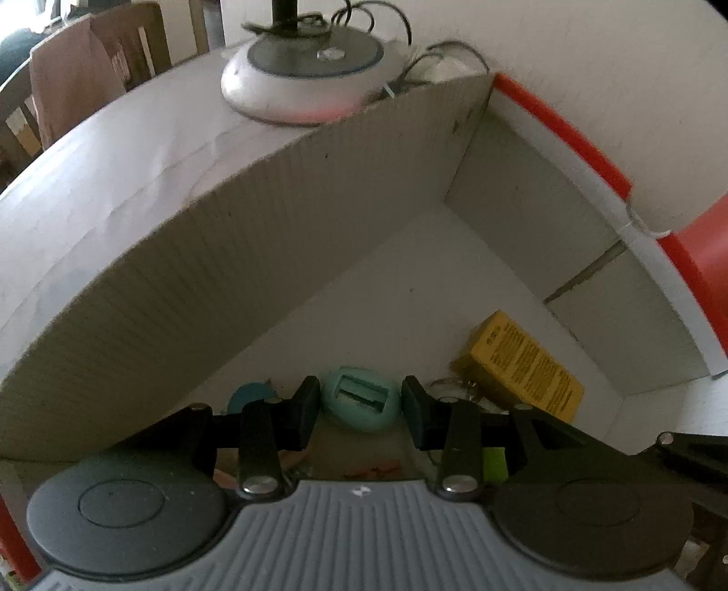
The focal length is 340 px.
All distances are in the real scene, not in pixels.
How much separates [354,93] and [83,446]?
281 millimetres

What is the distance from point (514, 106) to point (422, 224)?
96 mm

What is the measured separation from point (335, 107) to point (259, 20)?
564 millimetres

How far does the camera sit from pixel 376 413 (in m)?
0.14

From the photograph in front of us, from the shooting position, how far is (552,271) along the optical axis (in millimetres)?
176

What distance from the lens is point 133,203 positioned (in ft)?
0.65

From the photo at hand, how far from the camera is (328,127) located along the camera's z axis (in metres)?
0.09

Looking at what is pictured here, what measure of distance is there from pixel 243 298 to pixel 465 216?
0.487ft

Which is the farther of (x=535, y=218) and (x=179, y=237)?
(x=535, y=218)

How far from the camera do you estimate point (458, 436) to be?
3.13 inches

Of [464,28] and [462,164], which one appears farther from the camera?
[464,28]

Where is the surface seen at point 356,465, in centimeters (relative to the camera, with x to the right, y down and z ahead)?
(-0.2, 7.9, 15.1)

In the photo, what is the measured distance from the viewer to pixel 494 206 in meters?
0.18

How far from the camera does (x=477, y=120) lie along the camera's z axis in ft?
0.49

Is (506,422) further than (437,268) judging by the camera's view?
No

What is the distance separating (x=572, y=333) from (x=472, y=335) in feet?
0.24

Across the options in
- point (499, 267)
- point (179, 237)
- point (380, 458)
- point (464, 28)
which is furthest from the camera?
point (464, 28)

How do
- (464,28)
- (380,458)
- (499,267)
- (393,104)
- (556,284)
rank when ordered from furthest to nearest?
(464,28) > (499,267) > (556,284) > (380,458) > (393,104)

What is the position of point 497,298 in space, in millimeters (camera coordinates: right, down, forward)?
(83, -3, 195)

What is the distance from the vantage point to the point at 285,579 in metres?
0.04

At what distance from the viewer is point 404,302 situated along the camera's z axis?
0.19 m

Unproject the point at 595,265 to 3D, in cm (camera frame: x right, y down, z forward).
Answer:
(12.4, -1.9, 14.8)

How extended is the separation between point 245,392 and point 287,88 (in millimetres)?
220
